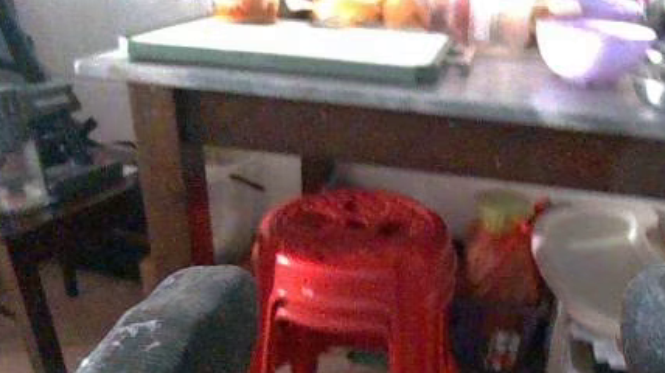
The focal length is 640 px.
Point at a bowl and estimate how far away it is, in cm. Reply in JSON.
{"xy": [588, 50], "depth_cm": 67.8}
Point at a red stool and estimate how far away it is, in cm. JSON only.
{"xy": [353, 264], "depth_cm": 82.9}
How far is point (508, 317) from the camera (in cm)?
122.6
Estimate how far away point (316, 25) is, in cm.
87.2
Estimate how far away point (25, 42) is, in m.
1.095
